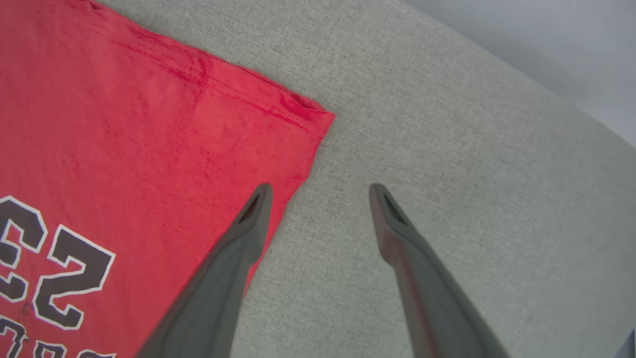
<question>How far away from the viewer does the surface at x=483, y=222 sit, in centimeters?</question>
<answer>About 18.6 centimeters.</answer>
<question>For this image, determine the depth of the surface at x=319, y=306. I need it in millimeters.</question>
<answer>It's roughly 182 millimeters from the lens.</answer>
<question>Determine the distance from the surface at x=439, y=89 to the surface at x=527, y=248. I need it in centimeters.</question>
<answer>The distance is about 15.1 centimeters.</answer>
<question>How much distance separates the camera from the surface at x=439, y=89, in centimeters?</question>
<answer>The camera is 17.2 centimeters from the surface at x=439, y=89.</answer>
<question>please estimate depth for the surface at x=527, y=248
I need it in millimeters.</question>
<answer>194 millimeters or so.</answer>
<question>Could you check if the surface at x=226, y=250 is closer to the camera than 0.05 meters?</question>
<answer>no</answer>
